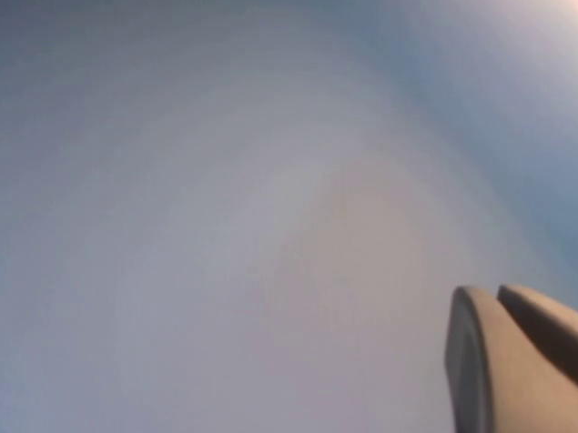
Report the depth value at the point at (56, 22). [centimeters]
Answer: 92.8
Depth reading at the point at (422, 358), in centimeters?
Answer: 84.3
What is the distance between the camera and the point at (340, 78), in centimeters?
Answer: 98.3
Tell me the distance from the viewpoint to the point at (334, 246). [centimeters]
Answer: 89.6
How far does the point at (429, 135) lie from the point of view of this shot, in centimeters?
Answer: 98.1
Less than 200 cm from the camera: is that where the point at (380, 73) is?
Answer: Yes
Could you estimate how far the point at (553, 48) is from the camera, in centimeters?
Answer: 97.6
